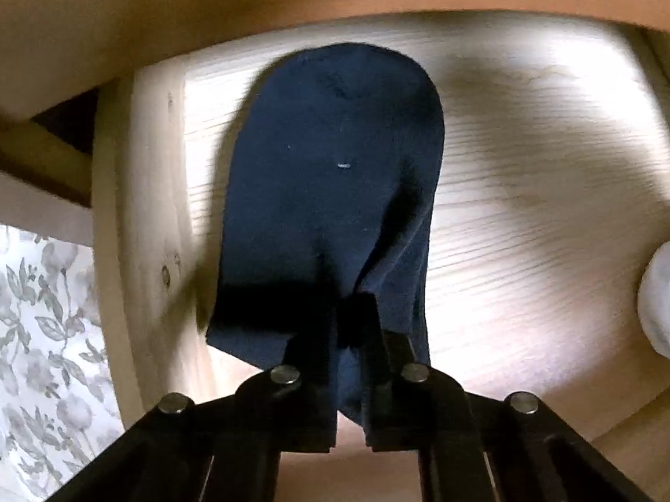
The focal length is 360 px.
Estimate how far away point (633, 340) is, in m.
0.145
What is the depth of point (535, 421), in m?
0.061
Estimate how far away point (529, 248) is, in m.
0.155
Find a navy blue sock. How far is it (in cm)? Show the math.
Pixel: (338, 149)
Edges: (224, 214), (428, 242)
Size in pixels = √((428 − 224)² + (242 − 214)²) = 206 px
Physical size ≈ 9.0 cm
Distance = focal length × physical size ÷ size in pixels = 360 × 9.0 ÷ 206 = 15.7 cm
